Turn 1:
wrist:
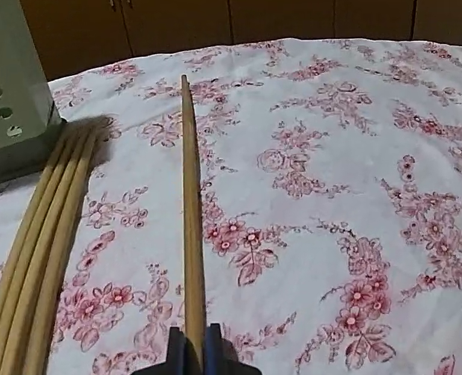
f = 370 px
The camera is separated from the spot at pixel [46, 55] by 1.200 m.
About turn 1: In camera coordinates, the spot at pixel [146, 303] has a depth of 0.137 m.
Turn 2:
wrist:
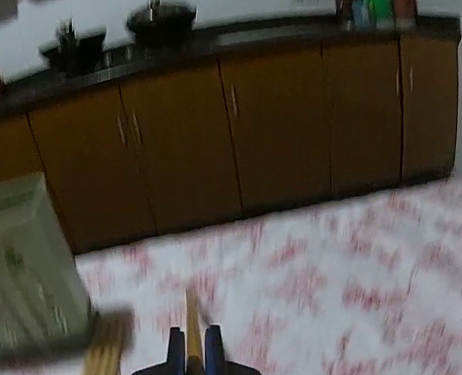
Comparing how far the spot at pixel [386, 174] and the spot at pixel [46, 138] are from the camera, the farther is the spot at pixel [386, 174].
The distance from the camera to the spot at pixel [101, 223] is 1.487 m.
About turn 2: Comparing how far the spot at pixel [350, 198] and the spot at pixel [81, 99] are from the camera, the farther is the spot at pixel [350, 198].
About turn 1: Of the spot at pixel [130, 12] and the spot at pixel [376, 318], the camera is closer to the spot at pixel [376, 318].
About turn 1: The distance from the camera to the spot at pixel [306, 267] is 0.146 m.
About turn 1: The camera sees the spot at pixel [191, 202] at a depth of 0.174 m.
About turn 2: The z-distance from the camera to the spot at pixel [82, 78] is 1.291 m.
